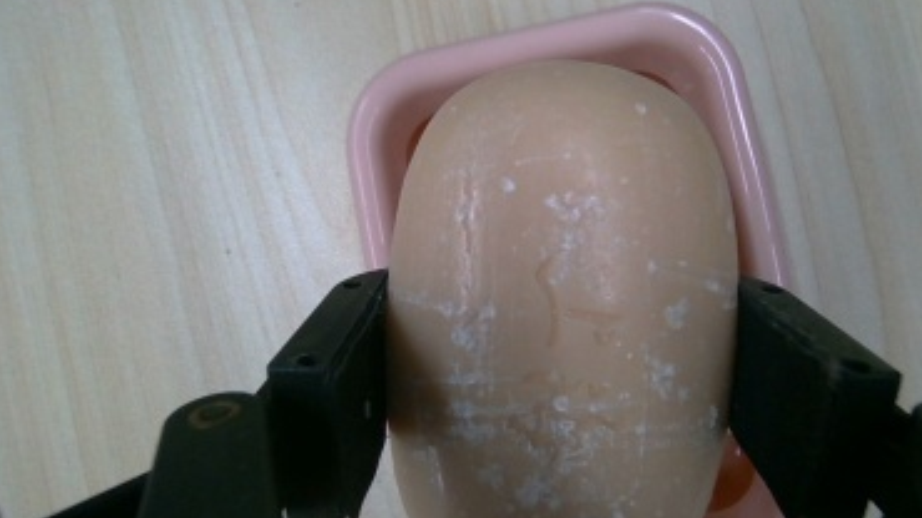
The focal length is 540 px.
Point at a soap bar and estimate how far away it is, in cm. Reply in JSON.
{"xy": [564, 270], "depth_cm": 7.0}
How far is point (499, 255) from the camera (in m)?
0.072
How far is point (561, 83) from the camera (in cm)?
7.7
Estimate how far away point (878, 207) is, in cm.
13.9
